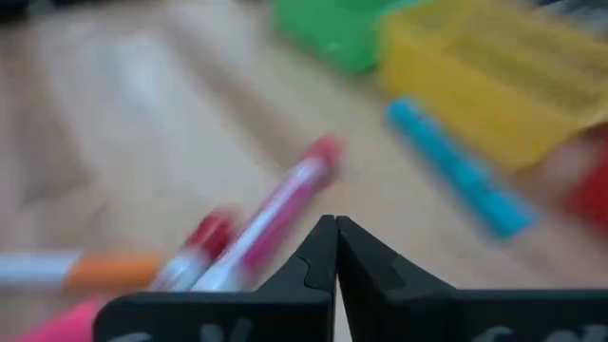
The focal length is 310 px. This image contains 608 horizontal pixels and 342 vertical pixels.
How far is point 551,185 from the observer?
0.202 m

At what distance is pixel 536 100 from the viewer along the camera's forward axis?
16.5 centimetres

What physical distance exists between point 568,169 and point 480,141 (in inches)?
2.61

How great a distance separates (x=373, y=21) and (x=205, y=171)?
0.535 ft

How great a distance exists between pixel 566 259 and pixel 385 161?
4.43 inches

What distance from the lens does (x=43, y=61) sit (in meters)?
0.276

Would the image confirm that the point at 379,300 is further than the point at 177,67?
No

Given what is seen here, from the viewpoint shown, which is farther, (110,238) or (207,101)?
(207,101)

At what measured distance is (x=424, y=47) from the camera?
0.667 feet

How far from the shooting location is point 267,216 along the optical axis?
16.1 cm

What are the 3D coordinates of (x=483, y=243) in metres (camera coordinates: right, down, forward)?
(0.100, 0.040, 0.171)

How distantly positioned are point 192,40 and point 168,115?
0.403 ft

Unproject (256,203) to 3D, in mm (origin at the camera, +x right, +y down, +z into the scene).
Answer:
(-29, 18, 183)

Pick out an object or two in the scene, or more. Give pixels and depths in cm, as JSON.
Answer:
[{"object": "red-capped marker", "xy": [275, 214], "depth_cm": 16.3}]

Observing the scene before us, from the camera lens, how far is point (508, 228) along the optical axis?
0.553 ft

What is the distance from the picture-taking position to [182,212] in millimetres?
176

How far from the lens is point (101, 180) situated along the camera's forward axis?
18.9cm

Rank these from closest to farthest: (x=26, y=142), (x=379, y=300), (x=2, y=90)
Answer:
(x=379, y=300), (x=26, y=142), (x=2, y=90)
